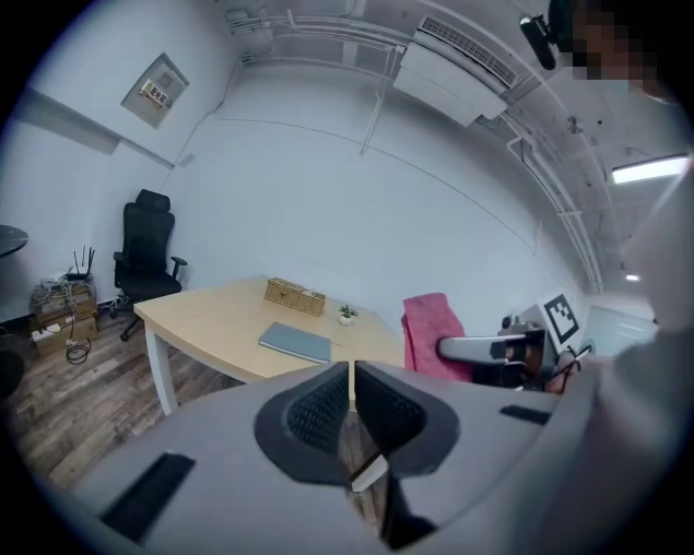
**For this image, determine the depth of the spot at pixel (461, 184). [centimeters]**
approximately 139.3 centimeters

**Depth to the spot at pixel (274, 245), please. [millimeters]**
approximately 1320 millimeters

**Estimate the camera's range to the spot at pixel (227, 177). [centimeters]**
approximately 123.2 centimeters

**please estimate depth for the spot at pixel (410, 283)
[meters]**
approximately 1.415 meters

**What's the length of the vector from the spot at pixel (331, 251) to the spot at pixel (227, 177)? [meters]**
approximately 1.266 meters

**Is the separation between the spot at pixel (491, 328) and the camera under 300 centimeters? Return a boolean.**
true

